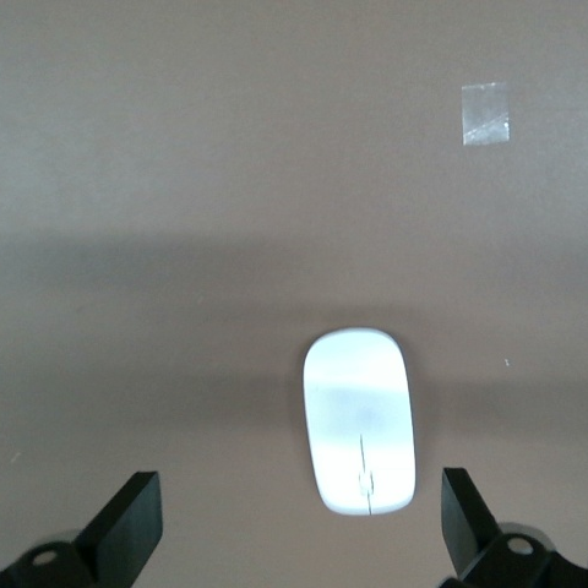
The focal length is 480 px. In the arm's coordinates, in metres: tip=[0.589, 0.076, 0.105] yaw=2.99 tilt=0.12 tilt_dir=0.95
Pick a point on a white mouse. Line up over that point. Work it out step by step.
White mouse: pixel (358, 404)
Where the gripper would land: (325, 372)
Offset right in the image ≈ 0.019 m
Offset up in the image ≈ -0.018 m
Image right, in the arm's axes = (cos(yaw), sin(yaw)) = (cos(2.99), sin(2.99)) = (-0.989, 0.151)
Image up, in the arm's axes = (-sin(yaw), cos(yaw)) = (-0.151, -0.989)
Move = offset right × image right + offset up × image up = 0.019 × (-0.989, 0.151) + (-0.018) × (-0.151, -0.989) = (-0.016, 0.021) m
Goal = tip + move = (0.589, 0.076) + (-0.016, 0.021) = (0.573, 0.097) m
Distance to move = √((-0.016)² + 0.021²) = 0.026 m
Lined up to begin with (within 0.02 m)? 0.026 ≥ 0.02, so no
